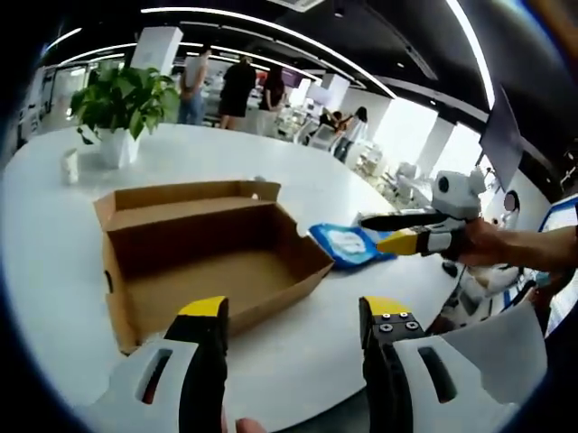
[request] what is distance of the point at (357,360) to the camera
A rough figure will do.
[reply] 0.23 m
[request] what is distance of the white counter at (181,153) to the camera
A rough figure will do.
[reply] 0.56 m
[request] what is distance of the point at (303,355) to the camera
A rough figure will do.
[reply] 0.22 m
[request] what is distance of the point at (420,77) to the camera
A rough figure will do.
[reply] 3.00 m
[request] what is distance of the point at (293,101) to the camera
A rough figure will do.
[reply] 4.31 m
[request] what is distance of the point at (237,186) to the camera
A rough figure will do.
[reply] 0.43 m
